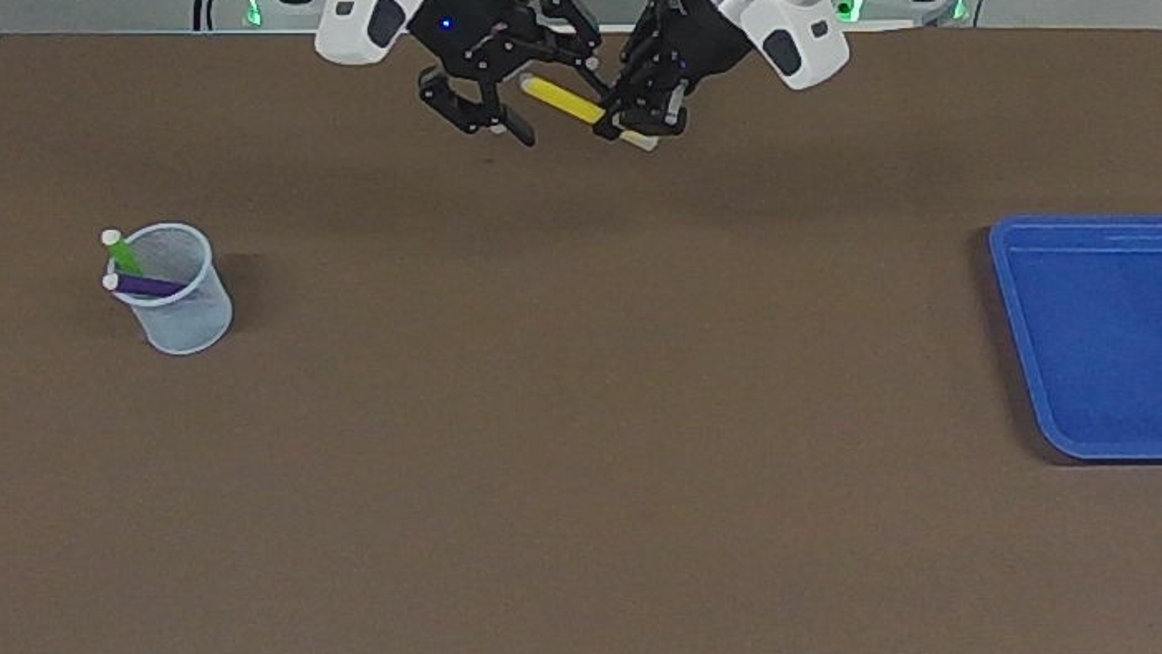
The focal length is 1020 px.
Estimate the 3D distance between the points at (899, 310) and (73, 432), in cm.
79.3
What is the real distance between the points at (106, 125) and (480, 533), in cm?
64.7
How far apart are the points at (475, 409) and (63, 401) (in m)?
0.39
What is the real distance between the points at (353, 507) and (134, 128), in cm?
53.0
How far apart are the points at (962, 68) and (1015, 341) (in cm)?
37.9
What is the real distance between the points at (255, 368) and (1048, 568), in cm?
74.0
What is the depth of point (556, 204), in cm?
109.2
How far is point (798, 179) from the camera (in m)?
1.12
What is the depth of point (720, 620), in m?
0.85
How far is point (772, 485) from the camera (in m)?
0.92
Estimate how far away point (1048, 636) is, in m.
0.84
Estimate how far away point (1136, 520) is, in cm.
90.1
